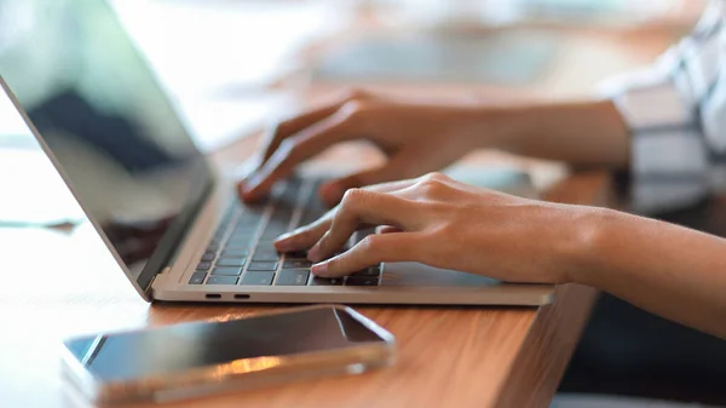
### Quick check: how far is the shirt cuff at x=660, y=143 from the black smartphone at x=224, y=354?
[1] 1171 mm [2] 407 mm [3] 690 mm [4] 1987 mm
2

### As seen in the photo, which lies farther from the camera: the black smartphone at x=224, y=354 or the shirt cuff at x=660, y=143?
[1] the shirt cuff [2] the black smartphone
1

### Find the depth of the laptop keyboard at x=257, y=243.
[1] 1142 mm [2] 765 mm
2

